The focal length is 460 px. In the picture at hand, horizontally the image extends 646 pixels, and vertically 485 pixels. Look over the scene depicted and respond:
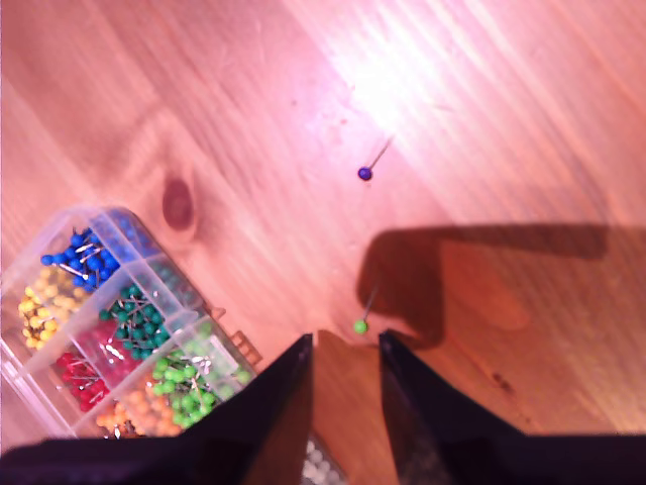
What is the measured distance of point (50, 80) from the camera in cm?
14.7

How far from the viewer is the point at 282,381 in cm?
10.1

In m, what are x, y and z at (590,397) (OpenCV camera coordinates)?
(0.069, 0.040, 0.121)

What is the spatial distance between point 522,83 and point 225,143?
8.2 cm

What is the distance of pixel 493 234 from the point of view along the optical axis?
0.397 feet

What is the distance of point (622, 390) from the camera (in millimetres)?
119

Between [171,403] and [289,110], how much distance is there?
0.096m

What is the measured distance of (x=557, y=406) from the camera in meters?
0.124

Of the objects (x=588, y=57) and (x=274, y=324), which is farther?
(x=274, y=324)

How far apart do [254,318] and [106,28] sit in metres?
0.099

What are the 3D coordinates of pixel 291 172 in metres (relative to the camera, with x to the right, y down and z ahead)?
(-0.011, -0.022, 0.132)

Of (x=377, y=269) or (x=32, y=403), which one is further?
(x=32, y=403)

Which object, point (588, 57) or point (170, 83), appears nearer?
point (588, 57)

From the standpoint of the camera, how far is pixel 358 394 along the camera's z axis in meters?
0.137

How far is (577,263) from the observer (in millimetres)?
117

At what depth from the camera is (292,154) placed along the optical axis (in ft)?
0.430

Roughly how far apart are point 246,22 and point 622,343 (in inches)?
5.19

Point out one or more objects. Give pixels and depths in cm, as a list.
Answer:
- light green pin [360, 325]: 13.3 cm
- dark blue pin [364, 174]: 12.5 cm
